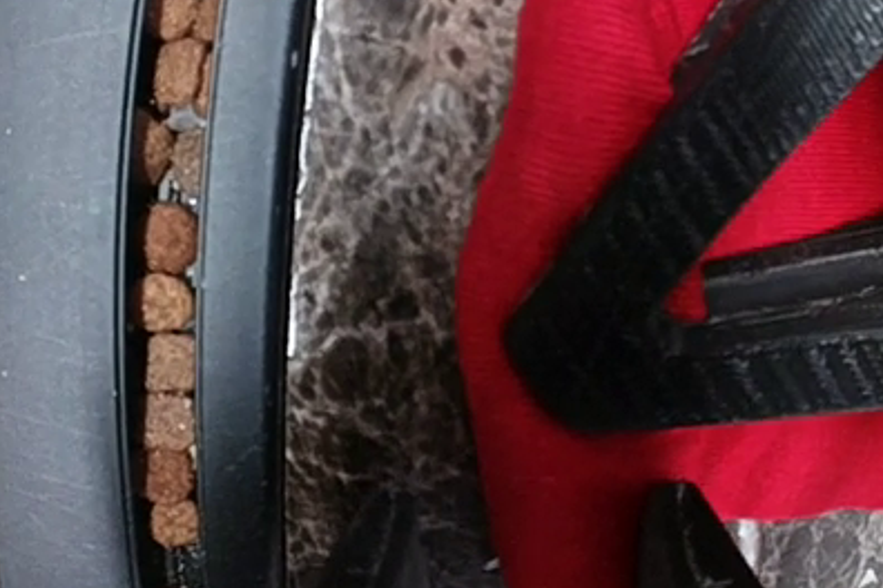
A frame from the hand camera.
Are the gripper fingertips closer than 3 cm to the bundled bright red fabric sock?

no

